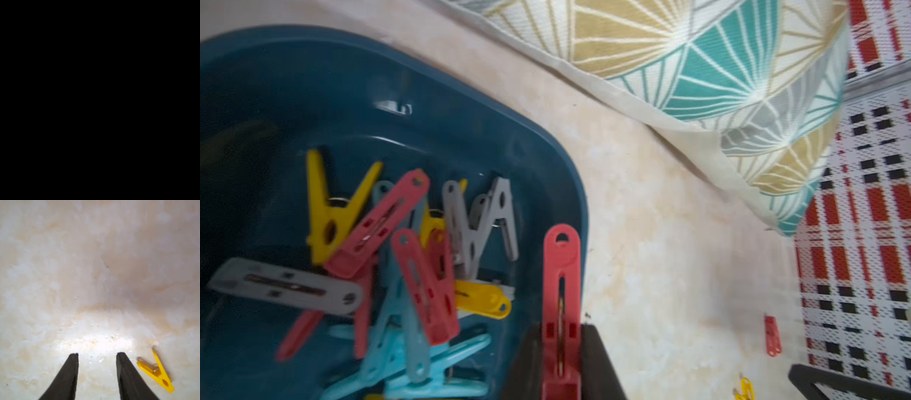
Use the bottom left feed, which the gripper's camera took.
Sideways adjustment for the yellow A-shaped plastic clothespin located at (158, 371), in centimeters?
right: 8.6 centimetres
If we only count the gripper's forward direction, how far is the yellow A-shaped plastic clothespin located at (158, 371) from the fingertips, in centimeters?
roughly 4.1 centimetres
